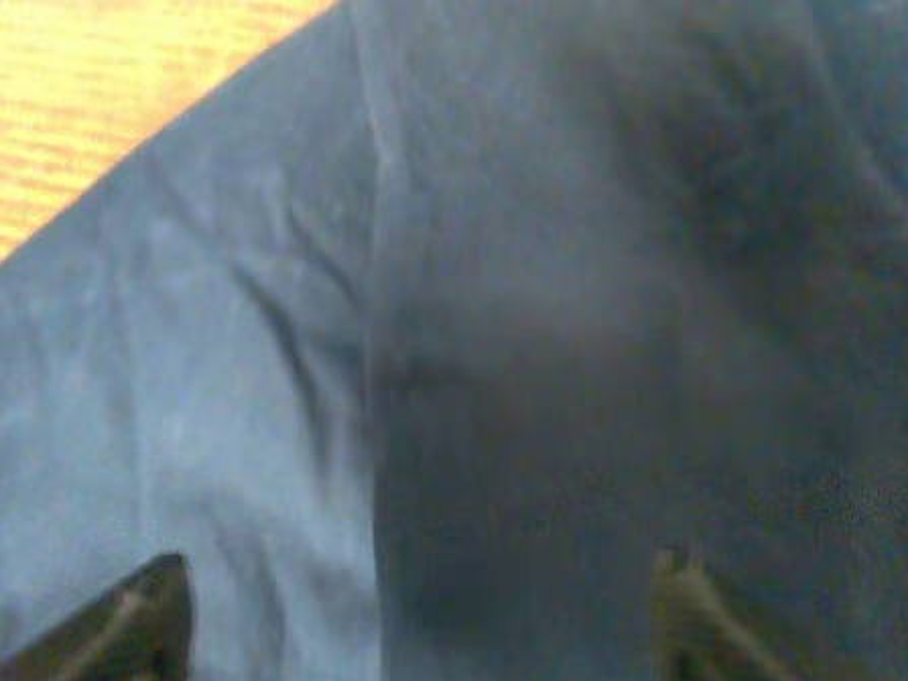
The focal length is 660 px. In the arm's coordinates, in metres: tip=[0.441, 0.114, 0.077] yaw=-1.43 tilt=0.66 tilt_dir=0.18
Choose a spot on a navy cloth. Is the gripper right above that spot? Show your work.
Navy cloth: at (496, 316)
Spot straight below the gripper: (428, 567)
Gap right in the picture ≈ 0.020 m
Gap up in the picture ≈ 0.069 m
Picture right, in the arm's axes = (cos(yaw), sin(yaw)) = (cos(-1.43), sin(-1.43)) = (0.140, -0.990)
Picture up, in the arm's axes = (-sin(yaw), cos(yaw)) = (0.990, 0.140)
Move = gap right * picture right + gap up * picture up = 0.020 * (0.140, -0.990) + 0.069 * (0.990, 0.140) = (0.071, -0.010) m
Goal = tip + move = (0.441, 0.114) + (0.071, -0.010) = (0.512, 0.104) m
Length of the move = sqrt(0.071^2 + (-0.010)^2) = 0.072 m
Lined up (within 0.02 m)? 0.072 >= 0.02, so no
